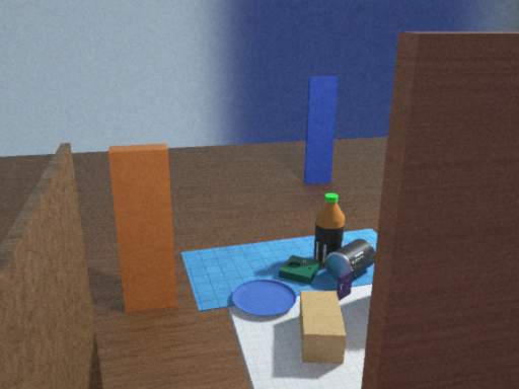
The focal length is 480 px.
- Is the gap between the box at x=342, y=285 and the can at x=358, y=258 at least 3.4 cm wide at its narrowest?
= no
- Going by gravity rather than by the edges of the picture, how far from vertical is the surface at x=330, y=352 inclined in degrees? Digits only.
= 0
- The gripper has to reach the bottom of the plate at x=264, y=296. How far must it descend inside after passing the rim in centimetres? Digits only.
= 0.8
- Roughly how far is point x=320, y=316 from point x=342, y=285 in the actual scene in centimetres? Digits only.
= 16.4
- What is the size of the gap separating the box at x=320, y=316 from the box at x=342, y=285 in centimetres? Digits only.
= 6.1
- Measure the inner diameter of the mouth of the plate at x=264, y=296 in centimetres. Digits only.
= 13.7
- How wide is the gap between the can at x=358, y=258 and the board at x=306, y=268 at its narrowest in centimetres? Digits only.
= 2.2
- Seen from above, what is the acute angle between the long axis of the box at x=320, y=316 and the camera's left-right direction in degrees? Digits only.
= 88
